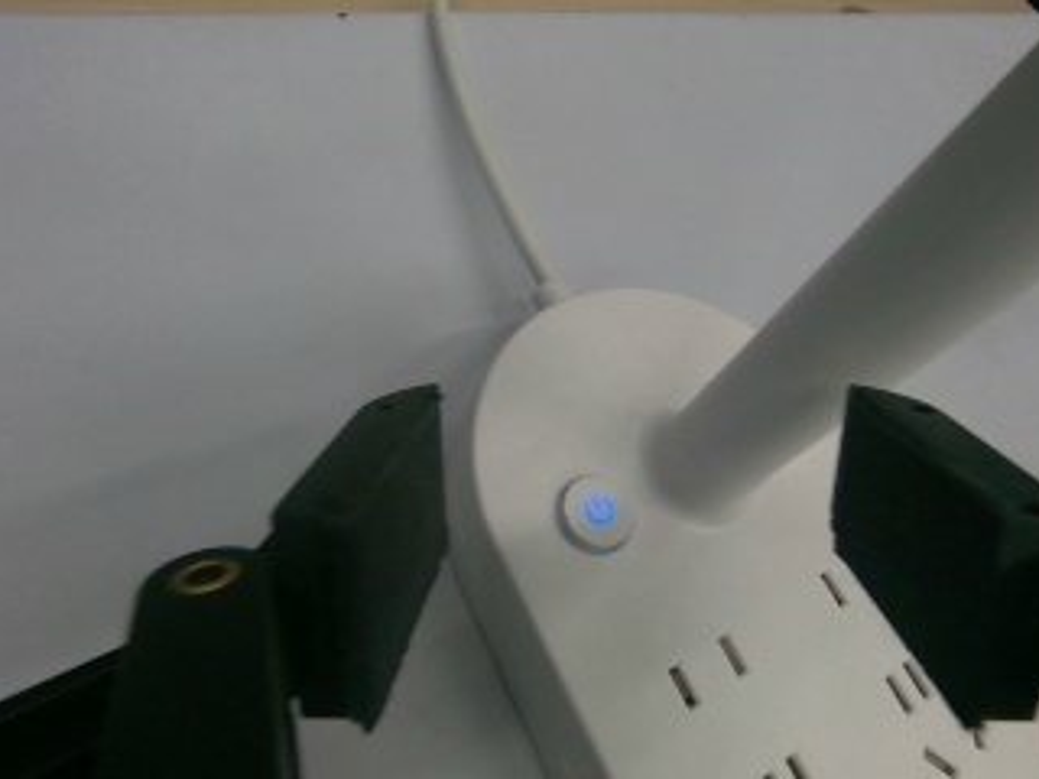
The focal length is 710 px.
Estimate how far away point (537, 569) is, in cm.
13.3
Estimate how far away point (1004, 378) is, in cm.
26.8
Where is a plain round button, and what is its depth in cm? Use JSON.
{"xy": [595, 507], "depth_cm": 14.1}
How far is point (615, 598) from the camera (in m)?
0.135
